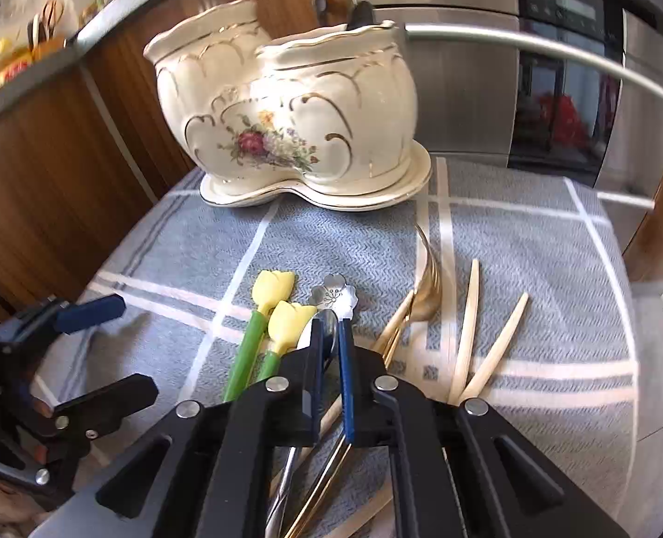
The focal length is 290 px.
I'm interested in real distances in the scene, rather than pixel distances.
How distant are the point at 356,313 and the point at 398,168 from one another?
91mm

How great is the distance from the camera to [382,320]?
0.141 meters

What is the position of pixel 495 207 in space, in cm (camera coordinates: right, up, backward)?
(11.4, 4.2, -17.1)

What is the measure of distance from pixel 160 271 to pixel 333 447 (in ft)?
0.597

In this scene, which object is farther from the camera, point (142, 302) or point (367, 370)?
point (142, 302)

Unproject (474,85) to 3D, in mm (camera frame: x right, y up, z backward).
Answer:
(183, 230, -274)

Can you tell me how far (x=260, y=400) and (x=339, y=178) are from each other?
0.415ft

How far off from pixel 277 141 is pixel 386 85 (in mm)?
70

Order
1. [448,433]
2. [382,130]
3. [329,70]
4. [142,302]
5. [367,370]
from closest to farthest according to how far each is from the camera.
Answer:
[448,433], [367,370], [329,70], [382,130], [142,302]

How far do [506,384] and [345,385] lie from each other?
0.080m

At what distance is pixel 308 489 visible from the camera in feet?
0.308

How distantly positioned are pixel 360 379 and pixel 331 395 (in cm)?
4.2

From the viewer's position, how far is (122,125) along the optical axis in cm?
38.1

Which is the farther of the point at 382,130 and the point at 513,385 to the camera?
the point at 382,130

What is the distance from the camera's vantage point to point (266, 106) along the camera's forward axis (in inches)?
5.33

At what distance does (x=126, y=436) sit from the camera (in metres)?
0.115

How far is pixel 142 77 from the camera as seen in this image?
1.006 feet

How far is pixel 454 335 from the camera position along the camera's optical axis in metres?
0.126

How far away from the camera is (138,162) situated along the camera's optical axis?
453mm

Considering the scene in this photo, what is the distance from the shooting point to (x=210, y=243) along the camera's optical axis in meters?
0.206

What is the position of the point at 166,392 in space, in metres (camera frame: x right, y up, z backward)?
(-0.094, -0.072, -0.133)

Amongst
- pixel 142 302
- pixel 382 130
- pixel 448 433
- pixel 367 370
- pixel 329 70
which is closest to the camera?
pixel 448 433
